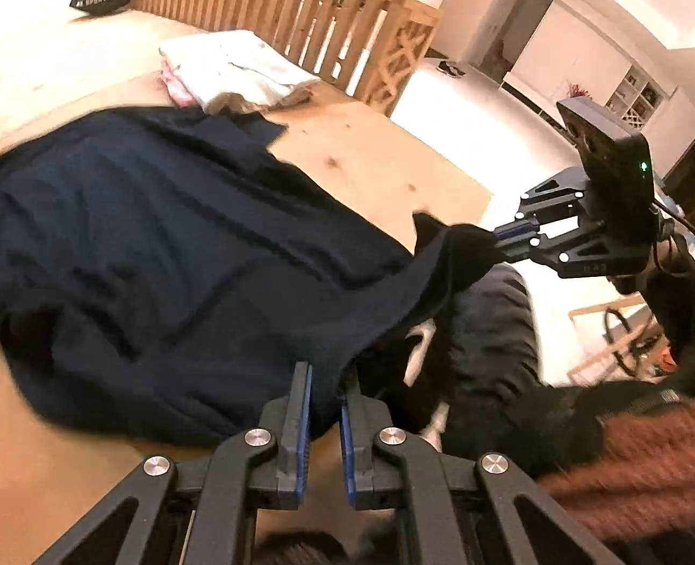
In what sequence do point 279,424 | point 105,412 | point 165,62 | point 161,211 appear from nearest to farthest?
point 279,424
point 105,412
point 161,211
point 165,62

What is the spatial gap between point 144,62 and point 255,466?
0.654 meters

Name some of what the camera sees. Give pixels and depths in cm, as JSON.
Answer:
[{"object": "dark navy cotton garment", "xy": [159, 243], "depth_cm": 20.8}]

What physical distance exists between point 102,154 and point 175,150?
75 millimetres

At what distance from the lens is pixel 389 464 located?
0.226 feet

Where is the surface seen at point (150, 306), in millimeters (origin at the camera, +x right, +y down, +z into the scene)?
(-126, 15, 183)

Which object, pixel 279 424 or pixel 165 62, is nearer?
pixel 279 424

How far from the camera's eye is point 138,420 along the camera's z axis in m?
0.143

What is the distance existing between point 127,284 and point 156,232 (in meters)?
0.047

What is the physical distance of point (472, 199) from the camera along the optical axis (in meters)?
0.452

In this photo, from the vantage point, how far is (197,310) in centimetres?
19.3

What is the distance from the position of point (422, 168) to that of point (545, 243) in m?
0.305

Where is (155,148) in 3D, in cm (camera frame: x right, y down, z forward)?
(-17.7, -12.6, 24.9)

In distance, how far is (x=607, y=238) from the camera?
167 millimetres

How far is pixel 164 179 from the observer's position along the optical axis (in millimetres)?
231

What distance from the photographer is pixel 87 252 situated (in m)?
0.181

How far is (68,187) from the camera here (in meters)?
0.194

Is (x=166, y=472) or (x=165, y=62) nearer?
(x=166, y=472)
